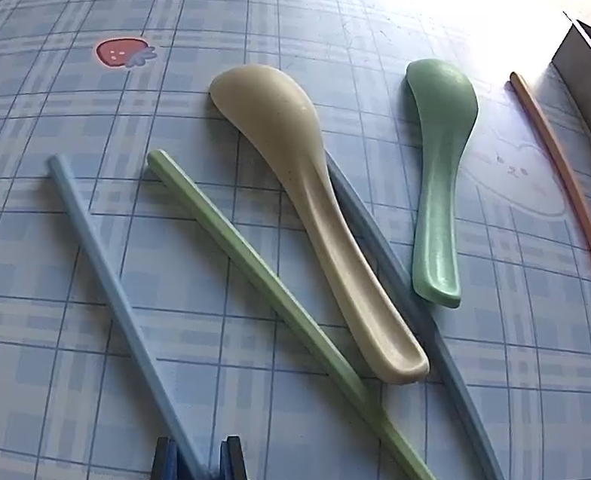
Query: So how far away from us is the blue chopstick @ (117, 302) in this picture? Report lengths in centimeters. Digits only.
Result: 13.7
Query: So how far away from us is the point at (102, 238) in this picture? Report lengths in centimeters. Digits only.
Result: 14.8
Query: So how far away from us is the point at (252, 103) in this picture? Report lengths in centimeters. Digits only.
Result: 17.1
